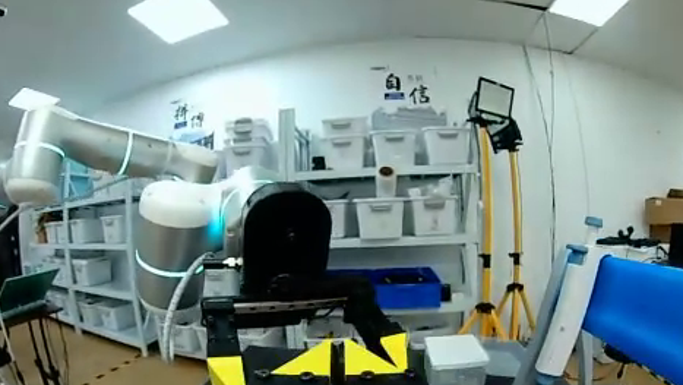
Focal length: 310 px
Judging by the image, how wide do you think the white box at (380, 217) is?
A: 17 centimeters
B: 26 centimeters
C: 11 centimeters
D: 7 centimeters
B
How far does the camera sit from the white box at (380, 217)?
A: 318 centimeters
B: 172 centimeters
C: 93 centimeters
B
